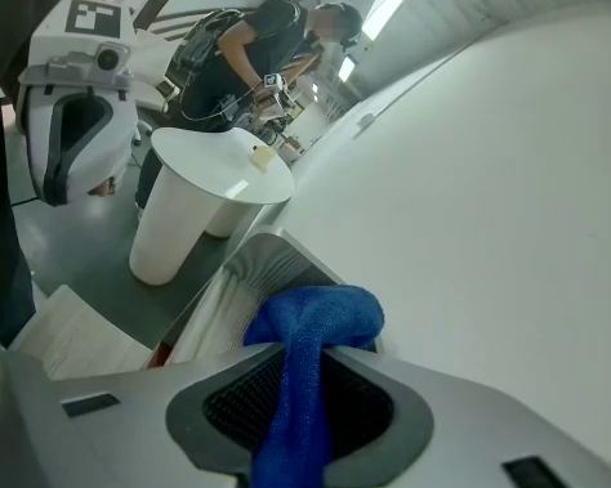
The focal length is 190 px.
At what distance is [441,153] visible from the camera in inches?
10.25

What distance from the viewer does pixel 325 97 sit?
4.24m

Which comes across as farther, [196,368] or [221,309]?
[221,309]

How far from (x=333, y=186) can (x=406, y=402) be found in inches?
24.63

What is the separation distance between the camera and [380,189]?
1.127ft

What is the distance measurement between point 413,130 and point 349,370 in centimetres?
54.2

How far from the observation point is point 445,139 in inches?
10.90

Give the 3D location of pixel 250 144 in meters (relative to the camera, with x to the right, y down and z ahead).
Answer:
(-0.350, -0.639, 1.152)

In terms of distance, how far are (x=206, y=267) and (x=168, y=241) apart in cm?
52.1

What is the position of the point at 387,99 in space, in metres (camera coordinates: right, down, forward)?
(0.524, -0.936, 1.041)

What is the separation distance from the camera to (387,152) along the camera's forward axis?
448 mm

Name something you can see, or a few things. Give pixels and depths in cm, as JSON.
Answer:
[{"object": "cloth", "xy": [317, 317], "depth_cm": 10.5}]

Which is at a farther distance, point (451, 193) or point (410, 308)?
point (451, 193)

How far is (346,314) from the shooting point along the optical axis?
0.365 ft

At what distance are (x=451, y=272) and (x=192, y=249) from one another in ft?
4.67

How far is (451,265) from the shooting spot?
0.14 metres

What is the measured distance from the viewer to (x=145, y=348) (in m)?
0.42

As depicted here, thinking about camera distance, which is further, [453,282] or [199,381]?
[453,282]
